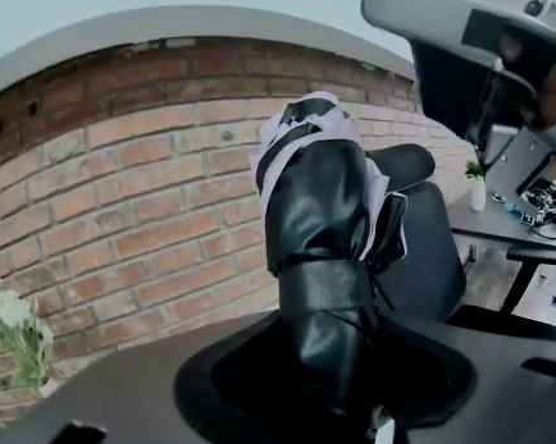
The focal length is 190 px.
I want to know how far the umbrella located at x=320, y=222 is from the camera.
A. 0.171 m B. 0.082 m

B.

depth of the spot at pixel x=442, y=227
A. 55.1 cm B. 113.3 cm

A.

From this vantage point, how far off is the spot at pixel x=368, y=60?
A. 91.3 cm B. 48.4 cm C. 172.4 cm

B.

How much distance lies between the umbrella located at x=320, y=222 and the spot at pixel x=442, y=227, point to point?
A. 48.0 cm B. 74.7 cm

B.

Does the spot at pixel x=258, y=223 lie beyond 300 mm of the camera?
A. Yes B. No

A.

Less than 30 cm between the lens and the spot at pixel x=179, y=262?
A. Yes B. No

B.

